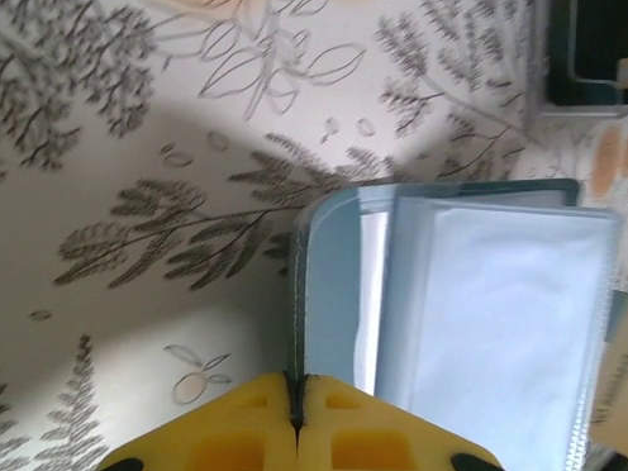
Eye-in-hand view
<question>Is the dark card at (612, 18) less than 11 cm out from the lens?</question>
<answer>nope</answer>
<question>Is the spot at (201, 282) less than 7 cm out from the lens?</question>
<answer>nope</answer>
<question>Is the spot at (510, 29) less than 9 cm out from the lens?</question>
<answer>nope</answer>
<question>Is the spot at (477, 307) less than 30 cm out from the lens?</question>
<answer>yep</answer>
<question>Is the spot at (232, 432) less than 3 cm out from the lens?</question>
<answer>nope</answer>
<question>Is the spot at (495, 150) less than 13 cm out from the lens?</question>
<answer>nope</answer>
